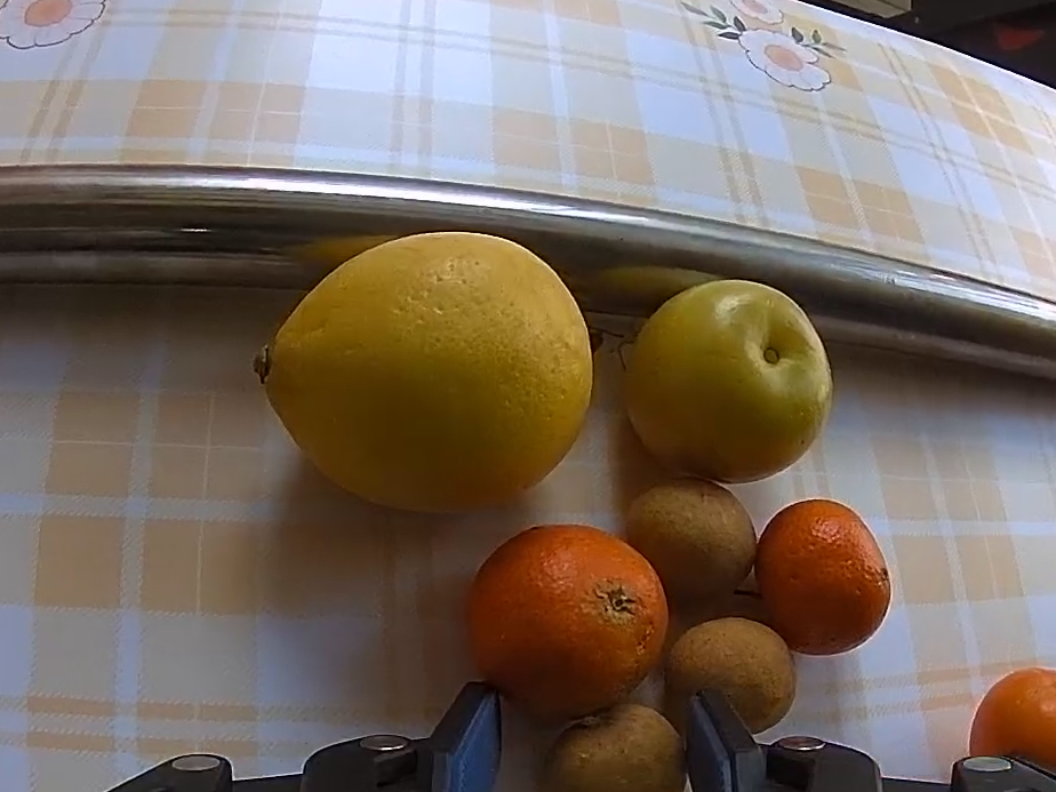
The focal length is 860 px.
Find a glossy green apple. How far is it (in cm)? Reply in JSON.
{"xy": [728, 378], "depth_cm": 17.6}
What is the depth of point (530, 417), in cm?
15.6
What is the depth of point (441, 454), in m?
0.15
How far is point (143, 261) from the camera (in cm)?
16.6
